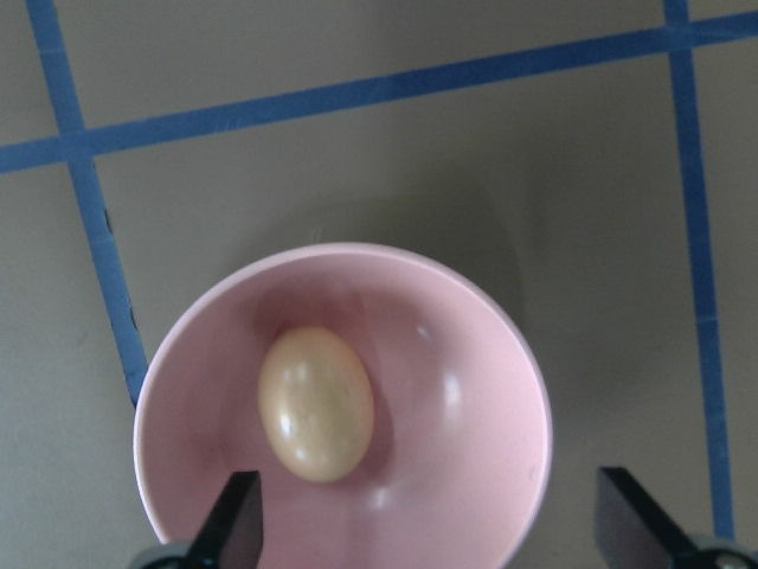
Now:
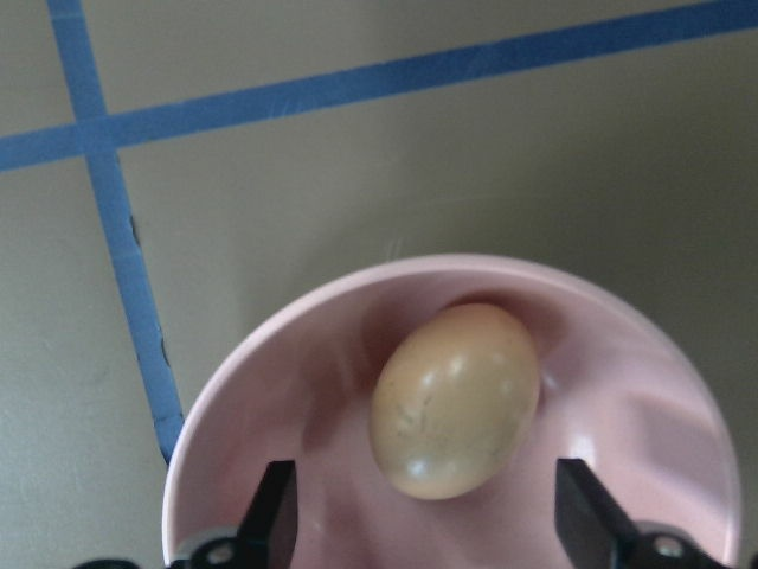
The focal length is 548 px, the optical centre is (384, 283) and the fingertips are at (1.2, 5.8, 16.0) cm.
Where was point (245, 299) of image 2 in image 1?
[198, 275]
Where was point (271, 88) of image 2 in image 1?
[216, 109]
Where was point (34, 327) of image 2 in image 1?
[25, 300]
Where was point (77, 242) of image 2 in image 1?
[61, 230]
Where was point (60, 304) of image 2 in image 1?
[47, 280]
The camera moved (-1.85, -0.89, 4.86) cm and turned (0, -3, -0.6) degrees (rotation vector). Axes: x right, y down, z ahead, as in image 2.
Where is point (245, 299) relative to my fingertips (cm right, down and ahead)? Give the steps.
Same point in image 1: (198, 275)
Lens distortion: small
Without the rotation = (198, 275) rotated by (0, 3, 0.6) degrees = (230, 273)
Disparity in y = 273 - 299 = -26 px
Pixels from centre = 273 - 283 = -10 px
Depth = (focal length * move down - pixels from centre * move ahead) / disparity = (548 * (-0.89) - (-10) * 4.86) / (-26) = (-487.72 - (-48.6)) / (-26) = -439.12 / (-26) = 16.9 cm
Right of the camera = (x - centre x) * depth / focal length = (245 - 384) * 16.9 / 548 = -4.3 cm
Down from the camera = (y - centre y) * depth / focal length = (299 - 283) * 16.9 / 548 = 0.5 cm
From the fingertips = (right, down, depth) - fingertips = (-4.3, 0.5, 16.9) - (1.2, 5.8, 16.0) = (-5.5, -5.3, 0.9) cm
Between the fingers? no
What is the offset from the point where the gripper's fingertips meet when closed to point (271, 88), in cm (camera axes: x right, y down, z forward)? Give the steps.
Same point in image 1: (216, 109)
Lens distortion: small
Without the rotation = (216, 109) rotated by (0, 3, 0.6) degrees = (249, 110)
Disparity in x = 249 - 271 = -22 px
Pixels from centre = 249 - 384 = -135 px
Depth = (focal length * move right - pixels from centre * move ahead) / disparity = (548 * (-1.85) - (-135) * 4.86) / (-22) = (-1013.8 - (-656.1)) / (-22) = -357.7 / (-22) = 16.3 cm
Right of the camera = (x - centre x) * depth / focal length = (271 - 384) * 16.3 / 548 = -3.4 cm
Down from the camera = (y - centre y) * depth / focal length = (88 - 283) * 16.3 / 548 = -5.8 cm
From the fingertips = (right, down, depth) - fingertips = (-3.4, -5.8, 16.3) - (1.2, 5.8, 16.0) = (-4.6, -11.6, 0.3) cm
Between the fingers? no
